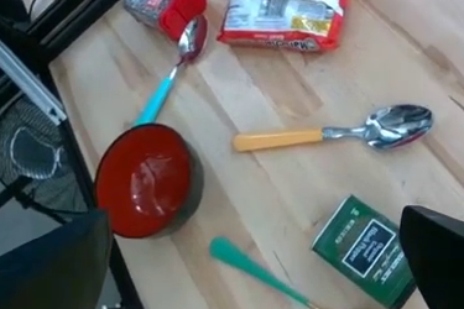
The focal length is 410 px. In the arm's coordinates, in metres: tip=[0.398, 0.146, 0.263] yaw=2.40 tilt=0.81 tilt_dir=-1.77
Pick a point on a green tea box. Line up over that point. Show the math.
Green tea box: at (369, 249)
Where the gripper would land: (388, 269)
Error right in the picture ≈ -0.013 m
Error up in the picture ≈ 0.015 m
Picture right, in the arm's axes = (cos(yaw), sin(yaw)) = (cos(2.40), sin(2.40)) = (-0.737, 0.675)
Picture up, in the arm's axes = (-sin(yaw), cos(yaw)) = (-0.675, -0.737)
Move = error right · picture right + error up · picture up = -0.013 · (-0.737, 0.675) + 0.015 · (-0.675, -0.737) = (-0.001, -0.020) m
New position = tip + move = (0.398, 0.146) + (-0.001, -0.020) = (0.397, 0.126) m
Length of the move = √((-0.001)² + (-0.020)²) = 0.02002 m
Already lined up (within 0.02 m)? 0.02002 ≥ 0.02, so no
